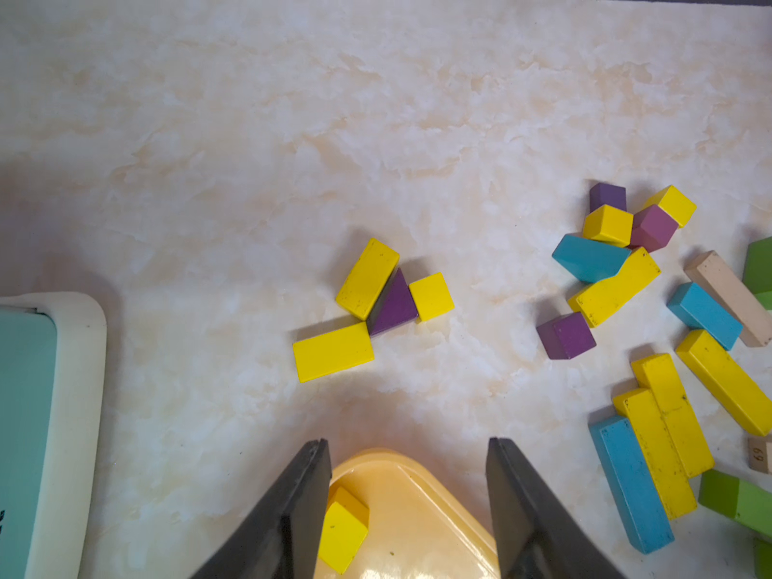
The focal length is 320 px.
Ignoring sideways offset, the purple wedge @ (393,304) is ahead of the fingertips along the approach axis by sixteen centimetres.
For the fingers to line up with the purple wedge @ (393,304), the hand should shift one centimetre to the left.
